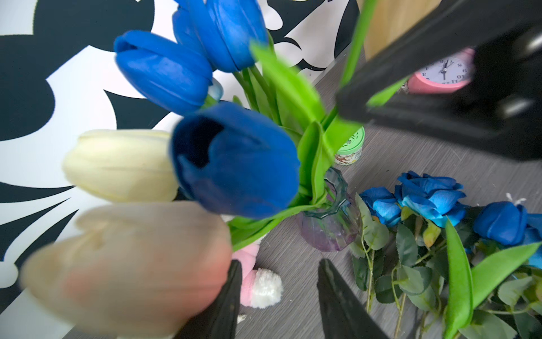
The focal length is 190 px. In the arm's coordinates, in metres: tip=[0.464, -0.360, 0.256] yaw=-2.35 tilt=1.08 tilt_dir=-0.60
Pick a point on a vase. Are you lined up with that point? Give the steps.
Vase: pixel (330, 224)
Going straight down, the gripper lands at: (326, 288)
Offset right in the image ≈ 0.023 m
Offset up in the image ≈ 0.056 m
Image right, in the arm's axes = (cos(yaw), sin(yaw)) = (cos(-2.35), sin(-2.35)) = (-0.703, -0.711)
Image up, in the arm's axes = (-sin(yaw), cos(yaw)) = (0.711, -0.703)
Move = offset right · image right + offset up · image up = 0.023 · (-0.703, -0.711) + 0.056 · (0.711, -0.703) = (0.024, -0.056) m
Goal = tip + move = (0.464, -0.360) + (0.024, -0.056) = (0.488, -0.416) m
Length of the move = √(0.024² + (-0.056)²) = 0.061 m
Lined up (within 0.02 m)? 0.061 ≥ 0.02, so no
